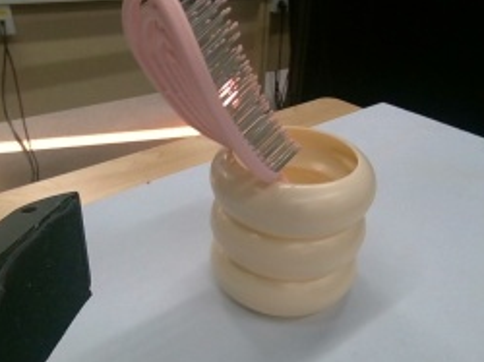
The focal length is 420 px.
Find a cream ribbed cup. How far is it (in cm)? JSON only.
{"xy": [287, 223], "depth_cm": 22.9}
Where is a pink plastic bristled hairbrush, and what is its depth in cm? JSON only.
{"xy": [179, 30], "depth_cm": 16.4}
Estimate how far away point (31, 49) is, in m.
1.323
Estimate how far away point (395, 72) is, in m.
1.242
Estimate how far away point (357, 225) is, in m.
0.262
